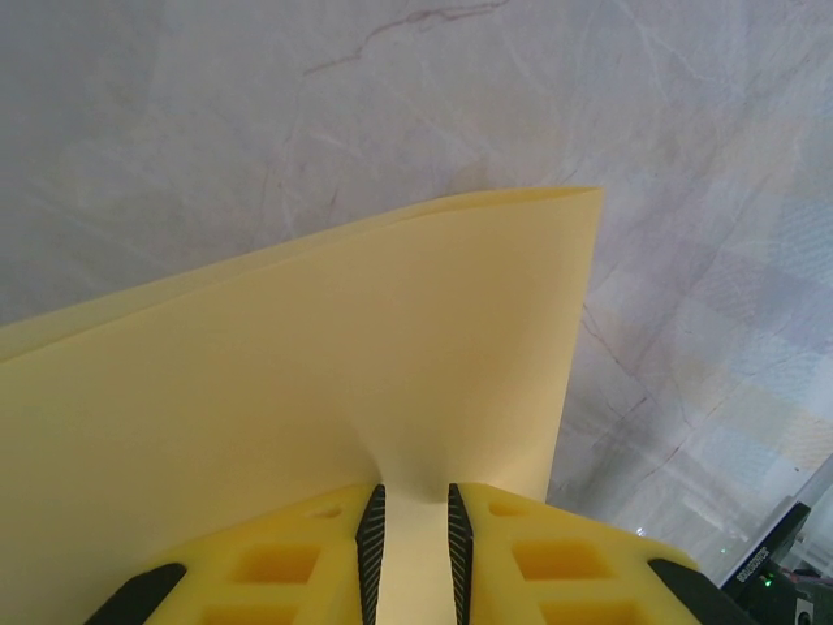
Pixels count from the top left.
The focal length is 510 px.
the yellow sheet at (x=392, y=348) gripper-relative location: left by 0.3cm / up by 3.3cm / forward by 0.0cm
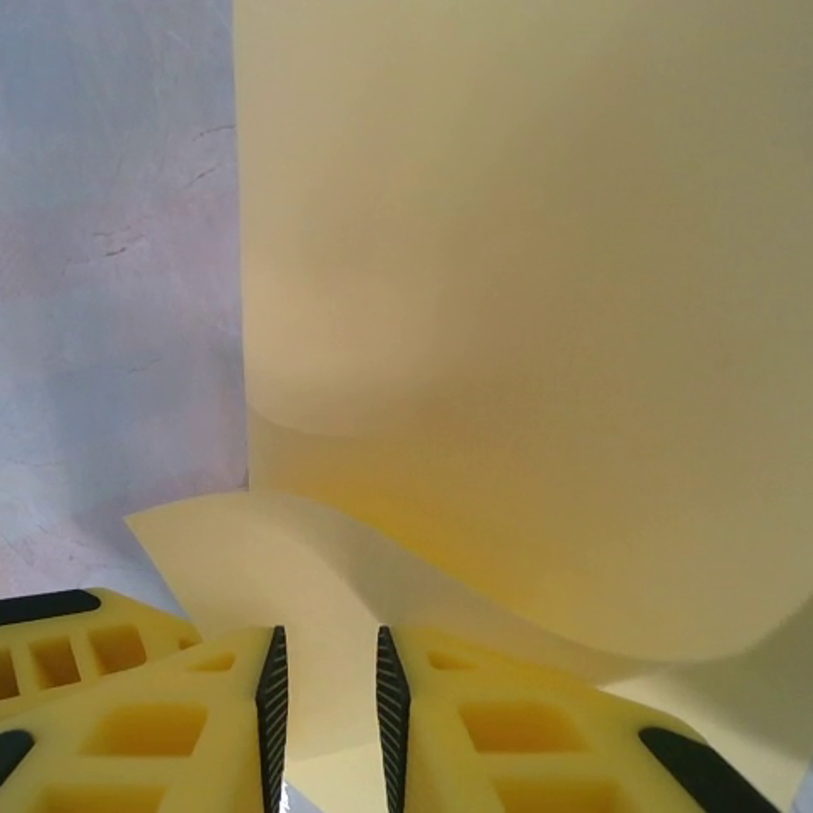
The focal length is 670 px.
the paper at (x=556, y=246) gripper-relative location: right by 2.8cm / up by 5.4cm / forward by 1.7cm
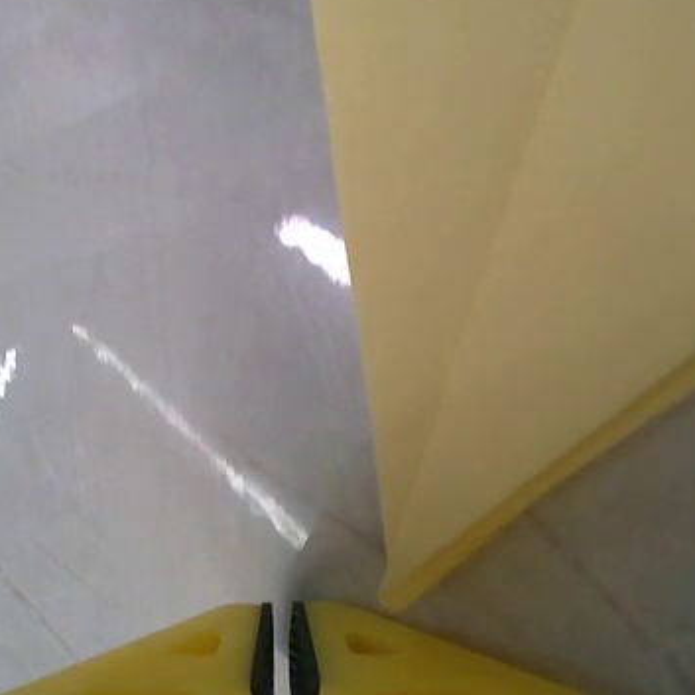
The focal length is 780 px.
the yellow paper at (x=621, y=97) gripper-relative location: right by 2.4cm / up by 6.4cm / back by 0.9cm
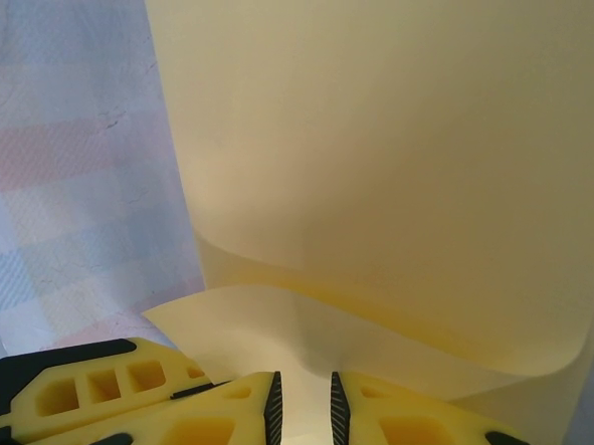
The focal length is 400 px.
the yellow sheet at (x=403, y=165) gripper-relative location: right by 1.7cm / up by 5.4cm / forward by 0.2cm
